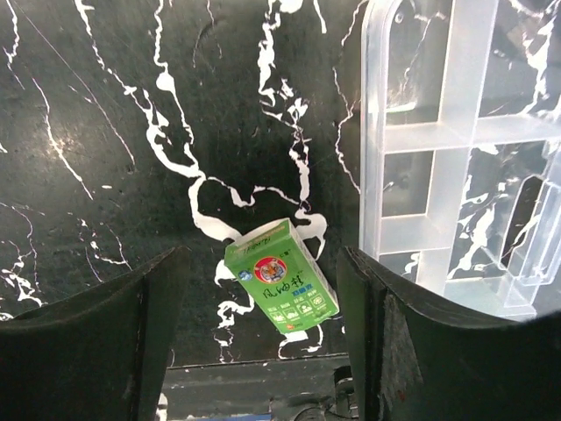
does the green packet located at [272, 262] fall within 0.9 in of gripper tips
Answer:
yep
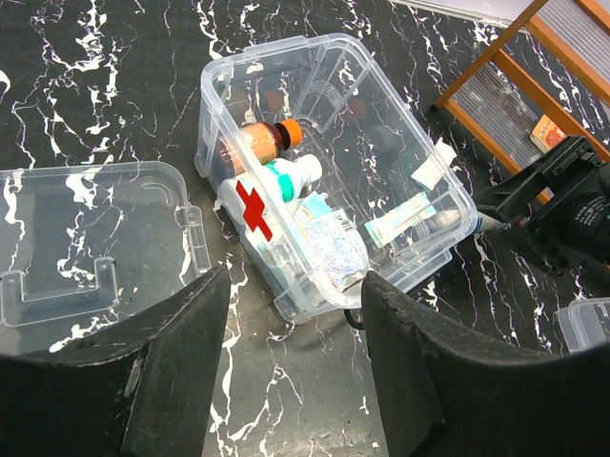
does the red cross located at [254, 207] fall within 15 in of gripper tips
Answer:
yep
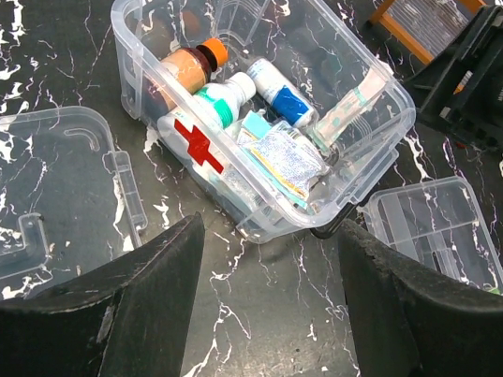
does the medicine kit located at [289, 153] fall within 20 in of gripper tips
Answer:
yep
